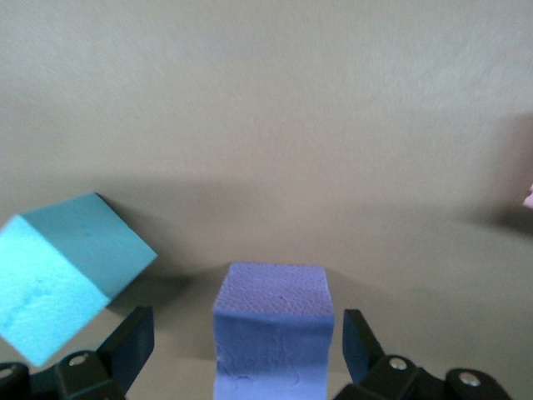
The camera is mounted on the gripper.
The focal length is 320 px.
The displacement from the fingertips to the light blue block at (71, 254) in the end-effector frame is 3 inches to the left, 2 inches up and 0 inches back.
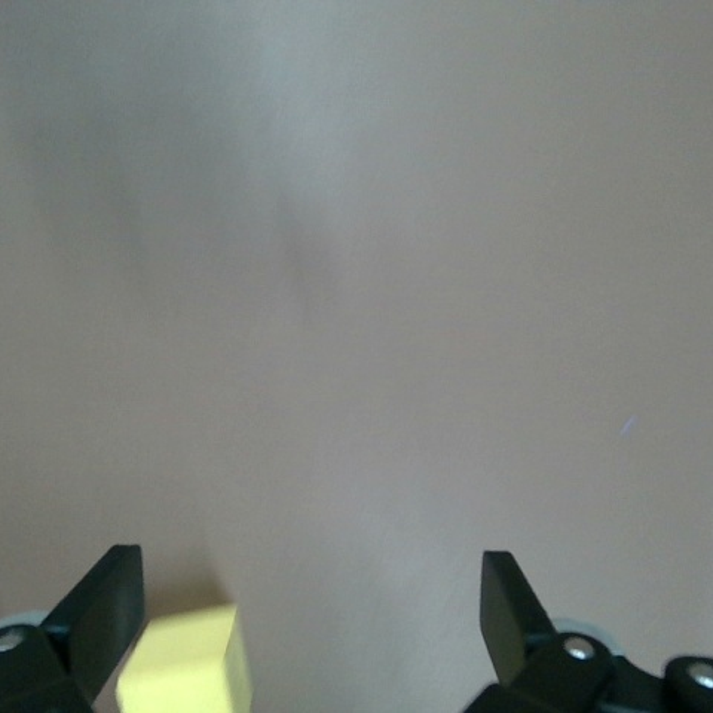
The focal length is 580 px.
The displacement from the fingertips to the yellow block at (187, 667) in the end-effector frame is 3 inches to the left, 5 inches down and 5 inches forward.
